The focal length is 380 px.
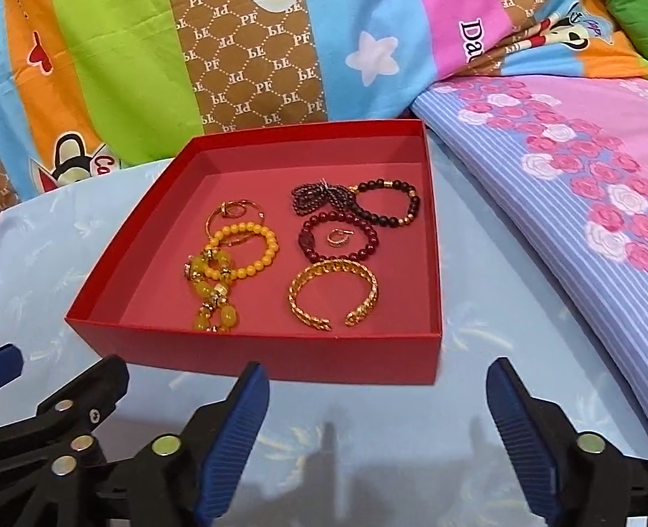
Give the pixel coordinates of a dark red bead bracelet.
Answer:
(338, 237)

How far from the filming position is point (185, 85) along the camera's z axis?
377 millimetres

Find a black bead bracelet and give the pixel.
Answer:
(388,202)

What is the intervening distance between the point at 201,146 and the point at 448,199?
0.849ft

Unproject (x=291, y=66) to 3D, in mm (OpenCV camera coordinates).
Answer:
(-40, -205, 365)

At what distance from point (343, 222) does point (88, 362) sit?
237 mm

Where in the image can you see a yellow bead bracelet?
(242,249)

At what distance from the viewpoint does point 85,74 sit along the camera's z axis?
0.349m

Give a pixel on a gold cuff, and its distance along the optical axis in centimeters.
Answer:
(333,293), 26.0 centimeters

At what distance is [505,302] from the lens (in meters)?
0.229

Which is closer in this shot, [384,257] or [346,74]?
[384,257]

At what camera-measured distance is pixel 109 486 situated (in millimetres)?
67

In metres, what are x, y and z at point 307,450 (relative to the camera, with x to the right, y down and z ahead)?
(-0.011, 0.098, 0.186)

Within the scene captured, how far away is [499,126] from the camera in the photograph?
0.323m

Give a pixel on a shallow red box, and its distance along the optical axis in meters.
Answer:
[264,351], 0.193 meters

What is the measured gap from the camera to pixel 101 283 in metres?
0.255

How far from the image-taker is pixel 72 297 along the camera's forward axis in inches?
12.29

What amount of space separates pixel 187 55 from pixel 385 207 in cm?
27.4

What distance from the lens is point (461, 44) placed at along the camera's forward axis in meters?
0.381

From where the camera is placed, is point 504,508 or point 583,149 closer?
point 504,508

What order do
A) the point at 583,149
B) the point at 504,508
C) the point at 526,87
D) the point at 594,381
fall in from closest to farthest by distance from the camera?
1. the point at 504,508
2. the point at 594,381
3. the point at 583,149
4. the point at 526,87

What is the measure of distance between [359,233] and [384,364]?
13.5 cm
